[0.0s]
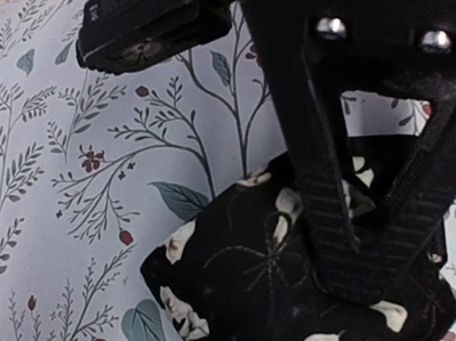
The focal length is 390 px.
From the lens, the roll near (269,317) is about 3.6 inches away.
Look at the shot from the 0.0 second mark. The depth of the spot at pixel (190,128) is 7.5 inches.
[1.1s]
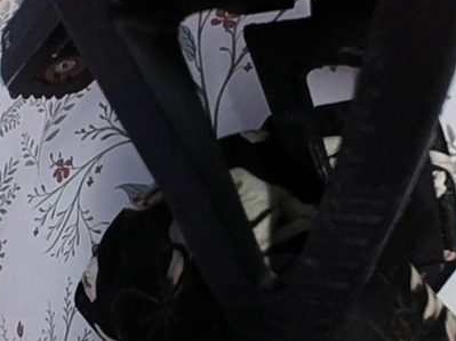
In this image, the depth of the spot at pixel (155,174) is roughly 2.3 inches.
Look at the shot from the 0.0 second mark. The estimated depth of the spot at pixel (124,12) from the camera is 4.6 inches.
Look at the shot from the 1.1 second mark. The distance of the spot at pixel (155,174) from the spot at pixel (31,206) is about 5.9 inches.
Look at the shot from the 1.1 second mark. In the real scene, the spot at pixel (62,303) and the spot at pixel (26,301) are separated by 1.0 inches, point to point.
